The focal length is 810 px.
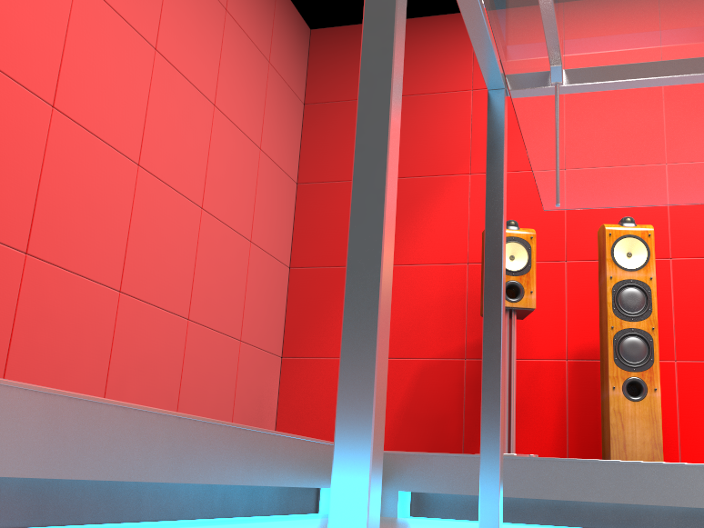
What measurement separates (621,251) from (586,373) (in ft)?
2.37

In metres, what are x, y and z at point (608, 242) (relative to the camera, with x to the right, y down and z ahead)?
(1.10, -0.09, 3.41)

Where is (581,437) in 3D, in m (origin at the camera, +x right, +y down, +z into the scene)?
(1.08, 0.82, 3.77)

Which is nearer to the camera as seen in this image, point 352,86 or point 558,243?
point 558,243

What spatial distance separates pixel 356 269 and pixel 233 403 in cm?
341

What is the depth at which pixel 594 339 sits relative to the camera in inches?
152

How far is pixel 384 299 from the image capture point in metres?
0.52

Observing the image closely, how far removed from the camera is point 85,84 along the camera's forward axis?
2832mm

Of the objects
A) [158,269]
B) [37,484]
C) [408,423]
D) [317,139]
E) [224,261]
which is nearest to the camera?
[37,484]

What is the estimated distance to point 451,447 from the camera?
3.95m

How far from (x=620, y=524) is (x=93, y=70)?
2585 millimetres

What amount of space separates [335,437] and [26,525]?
140cm

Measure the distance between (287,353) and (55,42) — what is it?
84.7 inches

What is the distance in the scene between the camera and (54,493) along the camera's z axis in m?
1.74

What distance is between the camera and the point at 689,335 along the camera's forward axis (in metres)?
3.73

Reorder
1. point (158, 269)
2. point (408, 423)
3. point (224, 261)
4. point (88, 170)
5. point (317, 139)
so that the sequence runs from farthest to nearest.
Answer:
point (317, 139) → point (408, 423) → point (224, 261) → point (158, 269) → point (88, 170)

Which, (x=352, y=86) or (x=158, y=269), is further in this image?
(x=352, y=86)

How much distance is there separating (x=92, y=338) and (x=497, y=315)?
213 centimetres

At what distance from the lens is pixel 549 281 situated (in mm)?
4011

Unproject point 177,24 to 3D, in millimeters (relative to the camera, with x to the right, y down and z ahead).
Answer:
(-733, -1012, 3425)

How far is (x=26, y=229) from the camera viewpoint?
255 centimetres

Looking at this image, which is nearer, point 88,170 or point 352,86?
point 88,170

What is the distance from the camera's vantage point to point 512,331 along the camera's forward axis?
3.50m
